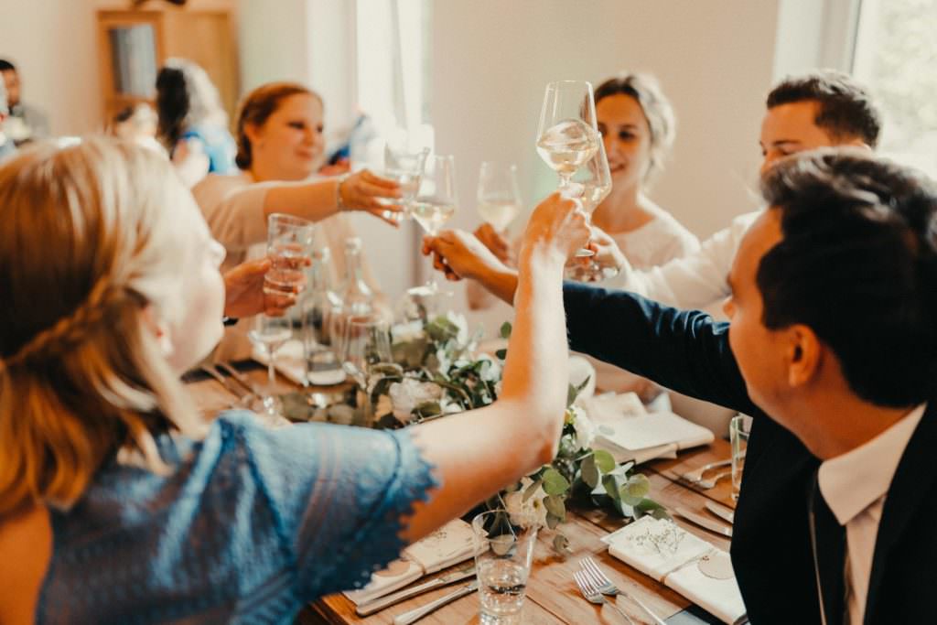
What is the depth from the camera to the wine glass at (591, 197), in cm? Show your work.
Edges: (598, 132), (578, 257)
True size parallel to the image plane ≈ 20.8 cm
Size in pixels = √((598 - 578)² + (257 - 132)²) = 127 px
Focal length ≈ 810 px
Distance from the camera = focal length · true size / size in pixels = 810 · 20.8 / 127 = 132.7 cm
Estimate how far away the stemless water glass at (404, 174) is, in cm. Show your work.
Edges: (426, 147), (405, 214)
True size parallel to the image plane ≈ 14.6 cm
Size in pixels = √((426 - 405)² + (214 - 147)²) = 70 px
Distance from the camera = focal length · true size / size in pixels = 810 · 14.6 / 70 = 168.9 cm
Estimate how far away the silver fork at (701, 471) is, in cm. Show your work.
Edges: (678, 478), (730, 459)
True size parallel to the image plane ≈ 10.7 cm
Size in pixels = √((730 - 678)² + (478 - 459)²) = 55 px
Distance from the camera = focal length · true size / size in pixels = 810 · 10.7 / 55 = 157.6 cm
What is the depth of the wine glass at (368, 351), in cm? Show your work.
Edges: (367, 316), (366, 387)
True size parallel to the image plane ≈ 16.3 cm
Size in pixels = √((367 - 366)² + (387 - 316)²) = 71 px
Distance from the camera = focal length · true size / size in pixels = 810 · 16.3 / 71 = 186.0 cm
